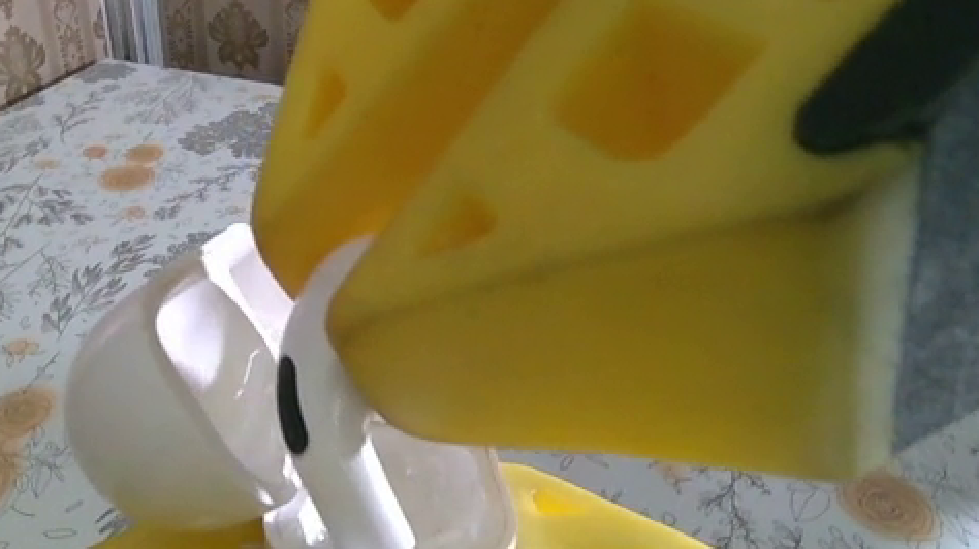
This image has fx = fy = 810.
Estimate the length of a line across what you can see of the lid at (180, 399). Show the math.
True size ≈ 2.2 cm
Endpoints: (176, 263), (185, 529)
Apparent size = √((185 − 176)² + (529 − 263)²) = 266 px
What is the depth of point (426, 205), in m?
0.055
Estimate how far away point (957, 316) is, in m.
0.047
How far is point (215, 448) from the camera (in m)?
0.059
